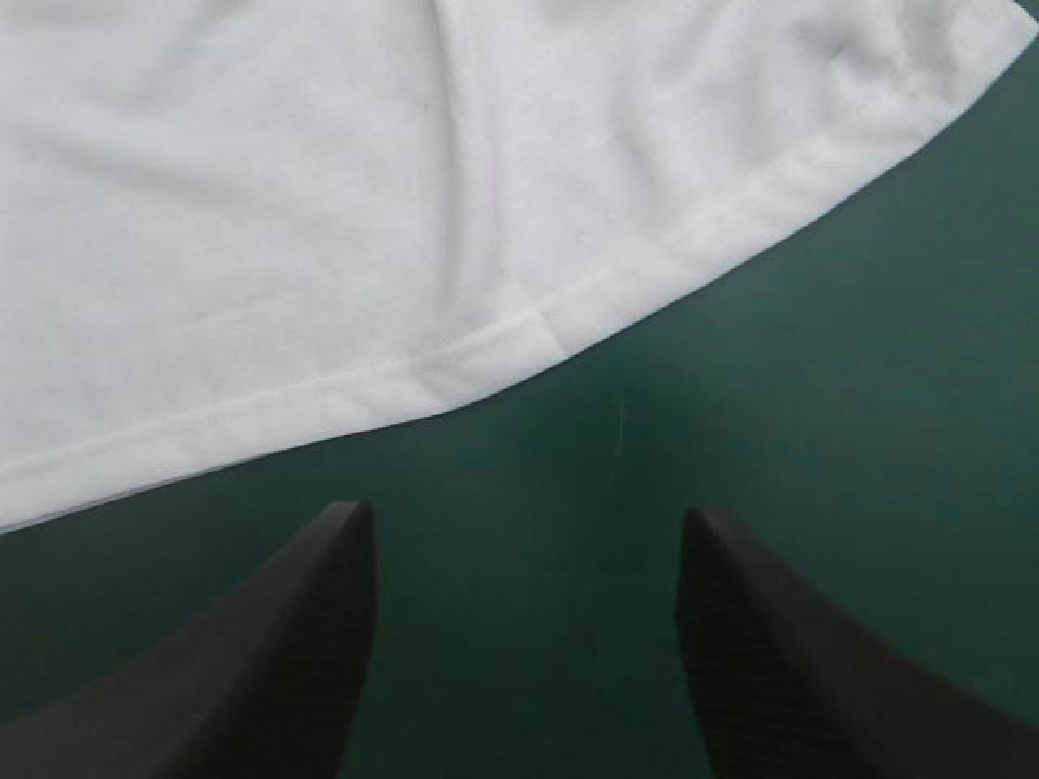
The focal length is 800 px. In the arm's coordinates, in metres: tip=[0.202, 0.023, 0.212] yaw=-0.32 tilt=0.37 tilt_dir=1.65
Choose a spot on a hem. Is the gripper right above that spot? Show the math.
Hem: at (489, 348)
Going straight down, the gripper lands at: (583, 446)
Error right in the image ~ -0.030 m
Error up in the image ~ 0.030 m
Image right, in the arm's axes = (cos(yaw), sin(yaw)) = (cos(-0.32), sin(-0.32)) = (0.949, -0.315)
Image up, in the arm's axes = (-sin(yaw), cos(yaw)) = (0.315, 0.949)
Move = error right * image right + error up * image up = -0.030 * (0.949, -0.315) + 0.030 * (0.315, 0.949) = (-0.019, 0.038) m
New position = tip + move = (0.202, 0.023) + (-0.019, 0.038) = (0.183, 0.061) m
Distance to move = sqrt((-0.019)**2 + 0.038**2) = 0.042 m
Lined up (within 0.02 m)? 0.042 >= 0.02, so no
